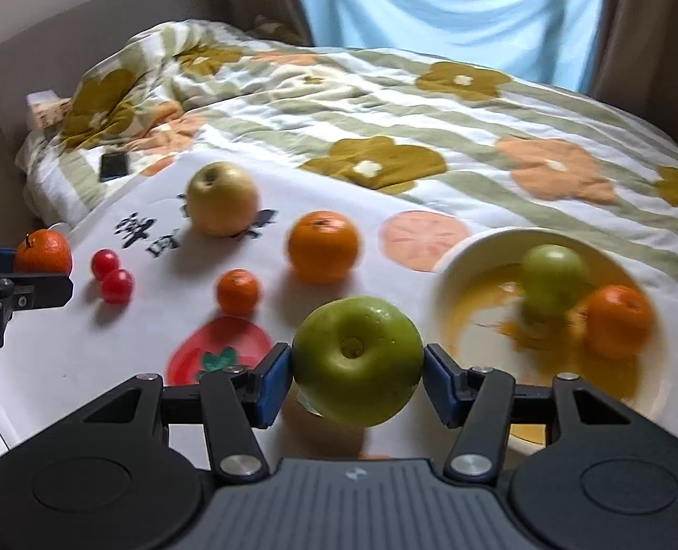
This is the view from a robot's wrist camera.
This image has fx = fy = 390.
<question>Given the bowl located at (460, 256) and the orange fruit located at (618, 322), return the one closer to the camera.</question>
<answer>The orange fruit.</answer>
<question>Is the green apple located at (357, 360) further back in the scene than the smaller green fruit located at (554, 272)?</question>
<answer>No.</answer>
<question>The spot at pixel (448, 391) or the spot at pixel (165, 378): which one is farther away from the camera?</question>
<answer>The spot at pixel (165, 378).</answer>
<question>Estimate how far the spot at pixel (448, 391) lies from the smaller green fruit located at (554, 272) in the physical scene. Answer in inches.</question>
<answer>7.7 inches.</answer>
